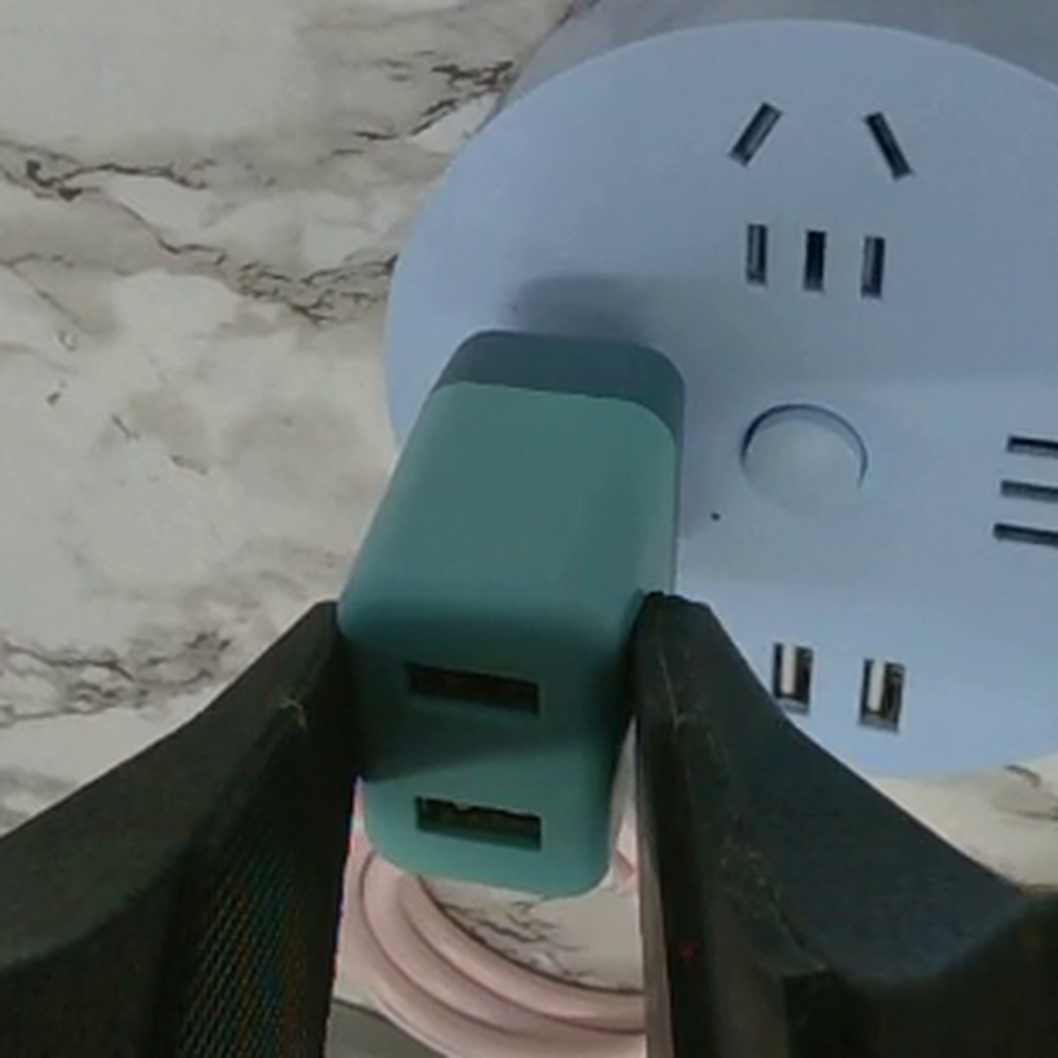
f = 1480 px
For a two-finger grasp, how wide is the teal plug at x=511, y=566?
approximately 0.025 metres
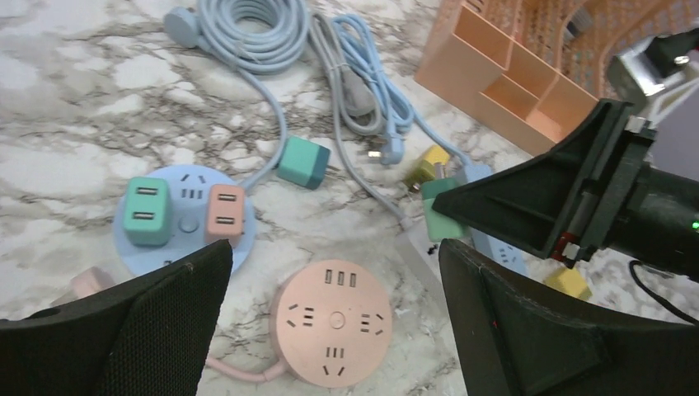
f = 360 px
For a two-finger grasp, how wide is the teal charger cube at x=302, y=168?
approximately 0.045 metres
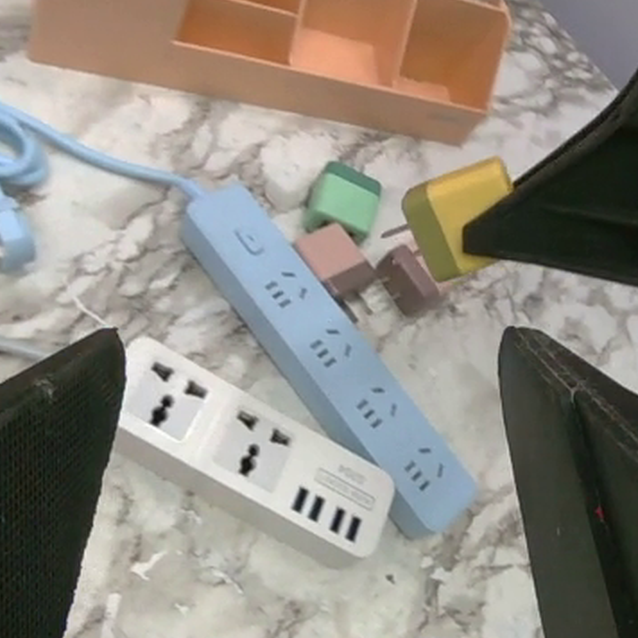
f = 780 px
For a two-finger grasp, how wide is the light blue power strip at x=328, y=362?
approximately 0.048 metres
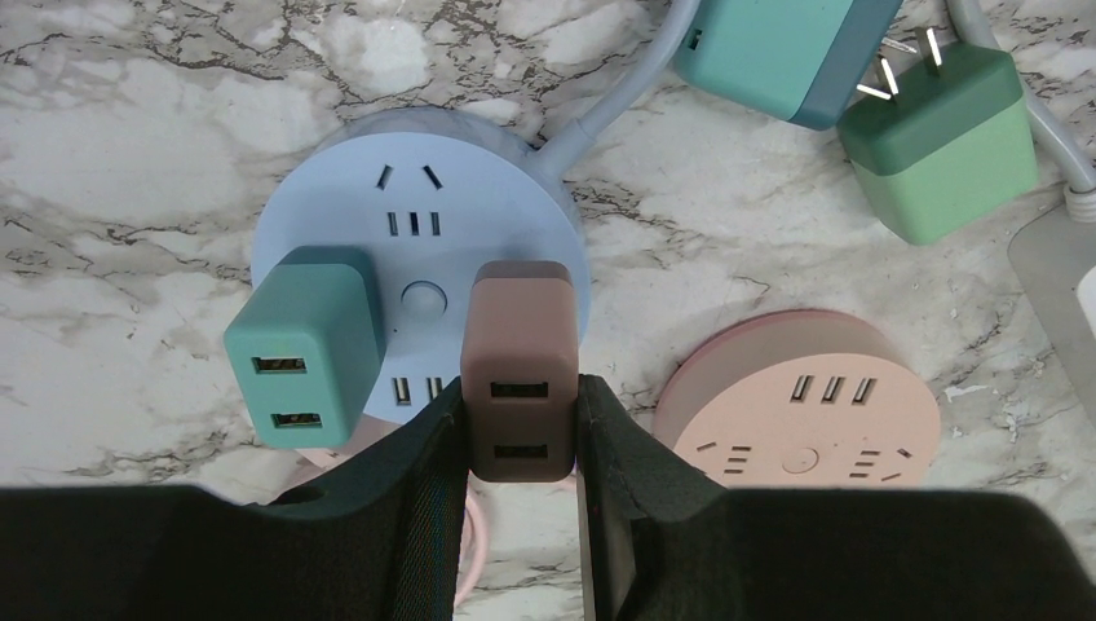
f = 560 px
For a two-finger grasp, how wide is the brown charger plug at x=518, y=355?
approximately 0.025 metres
